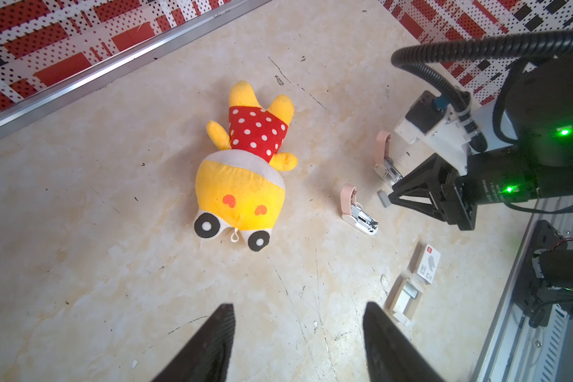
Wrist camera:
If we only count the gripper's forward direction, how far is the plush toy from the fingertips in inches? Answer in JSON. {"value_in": 6.8}
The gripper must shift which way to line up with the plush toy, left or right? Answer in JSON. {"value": "left"}
